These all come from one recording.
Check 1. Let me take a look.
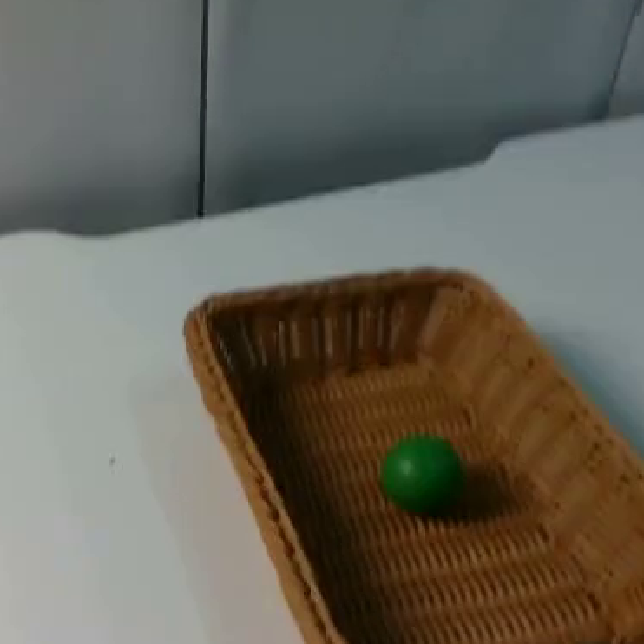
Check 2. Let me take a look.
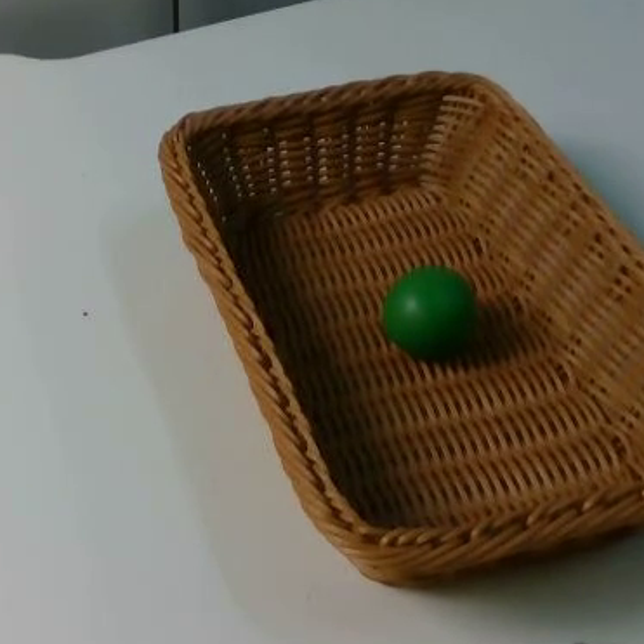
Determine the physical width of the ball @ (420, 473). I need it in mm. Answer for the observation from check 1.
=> about 43 mm
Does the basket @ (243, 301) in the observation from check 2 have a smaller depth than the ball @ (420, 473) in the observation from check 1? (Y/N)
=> Y
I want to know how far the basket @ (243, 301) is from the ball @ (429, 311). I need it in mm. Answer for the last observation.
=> about 90 mm
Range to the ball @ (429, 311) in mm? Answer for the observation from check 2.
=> about 502 mm
